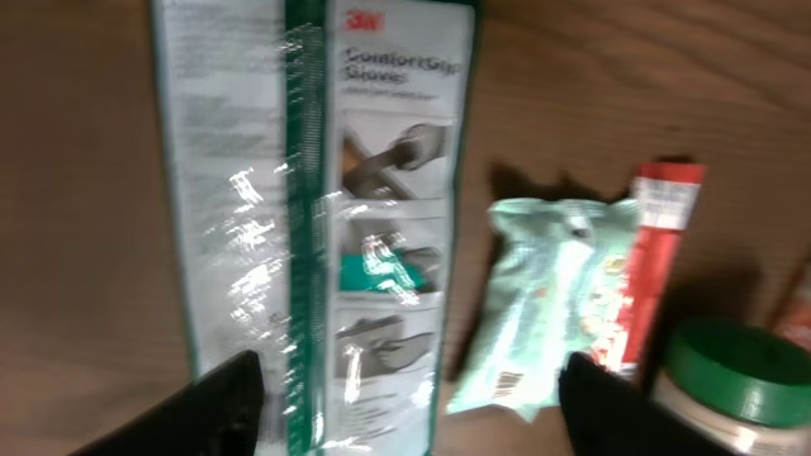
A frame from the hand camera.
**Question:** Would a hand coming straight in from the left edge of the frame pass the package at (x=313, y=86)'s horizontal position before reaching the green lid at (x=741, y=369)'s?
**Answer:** Yes.

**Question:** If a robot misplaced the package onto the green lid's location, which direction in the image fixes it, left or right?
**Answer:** Left.

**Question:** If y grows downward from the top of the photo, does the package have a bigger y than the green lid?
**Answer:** No.

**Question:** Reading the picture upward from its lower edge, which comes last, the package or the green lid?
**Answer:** The package.

